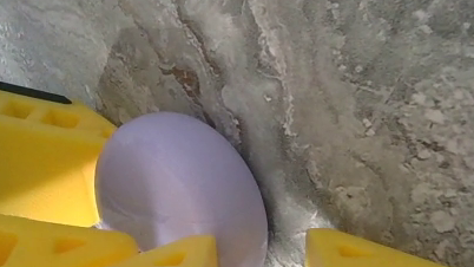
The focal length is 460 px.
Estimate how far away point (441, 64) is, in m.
0.074
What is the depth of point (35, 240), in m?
0.087
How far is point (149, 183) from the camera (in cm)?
10.1
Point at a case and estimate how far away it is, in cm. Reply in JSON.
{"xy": [182, 195], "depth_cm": 9.6}
